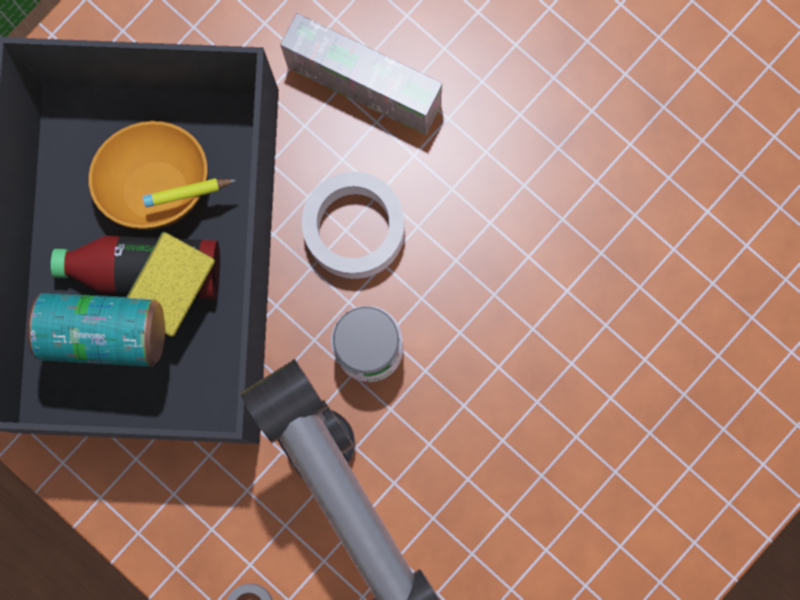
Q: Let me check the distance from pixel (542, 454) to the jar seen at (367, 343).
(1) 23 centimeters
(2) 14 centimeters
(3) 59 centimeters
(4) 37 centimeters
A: 1
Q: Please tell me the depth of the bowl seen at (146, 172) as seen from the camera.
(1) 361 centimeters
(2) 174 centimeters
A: 2
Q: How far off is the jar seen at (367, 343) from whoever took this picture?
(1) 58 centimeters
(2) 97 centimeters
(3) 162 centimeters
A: 3
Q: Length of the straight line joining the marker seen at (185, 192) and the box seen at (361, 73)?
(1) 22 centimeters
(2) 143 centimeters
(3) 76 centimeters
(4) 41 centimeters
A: 1
